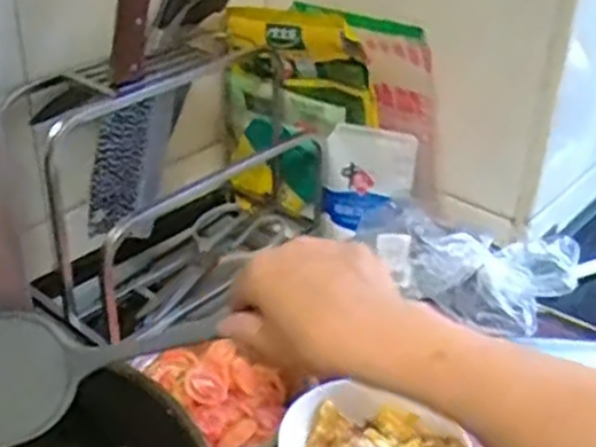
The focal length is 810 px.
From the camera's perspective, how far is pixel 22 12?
0.766 m

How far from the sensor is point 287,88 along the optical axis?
0.961 meters

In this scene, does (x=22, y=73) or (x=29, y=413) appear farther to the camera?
(x=22, y=73)

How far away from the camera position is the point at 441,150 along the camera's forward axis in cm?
108.7

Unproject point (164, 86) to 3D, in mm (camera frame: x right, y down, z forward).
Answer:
(-140, -143, 841)

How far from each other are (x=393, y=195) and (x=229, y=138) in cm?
25.1

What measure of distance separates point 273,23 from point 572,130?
1.363 ft

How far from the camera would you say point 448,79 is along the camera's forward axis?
1.006 meters

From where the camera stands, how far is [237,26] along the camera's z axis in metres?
0.951

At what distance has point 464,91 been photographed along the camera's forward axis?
100.0cm

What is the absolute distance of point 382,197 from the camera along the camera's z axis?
3.070 feet

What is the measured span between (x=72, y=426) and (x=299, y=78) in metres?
0.481

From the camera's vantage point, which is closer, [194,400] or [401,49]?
[194,400]

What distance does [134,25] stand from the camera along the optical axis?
30.48 inches

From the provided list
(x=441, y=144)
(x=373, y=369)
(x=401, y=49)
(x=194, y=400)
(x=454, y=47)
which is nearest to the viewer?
(x=373, y=369)

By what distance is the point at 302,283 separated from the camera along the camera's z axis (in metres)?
0.444

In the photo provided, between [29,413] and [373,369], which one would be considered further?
[29,413]

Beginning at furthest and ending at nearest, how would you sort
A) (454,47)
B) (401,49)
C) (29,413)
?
1. (454,47)
2. (401,49)
3. (29,413)

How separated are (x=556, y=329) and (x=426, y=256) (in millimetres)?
174

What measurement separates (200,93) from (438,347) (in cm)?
70.4

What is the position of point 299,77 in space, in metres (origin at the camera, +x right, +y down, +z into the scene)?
(0.002, -0.172, 0.950)

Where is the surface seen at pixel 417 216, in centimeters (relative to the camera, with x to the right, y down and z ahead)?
(13.0, -0.8, 87.9)

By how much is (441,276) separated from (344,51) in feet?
0.870
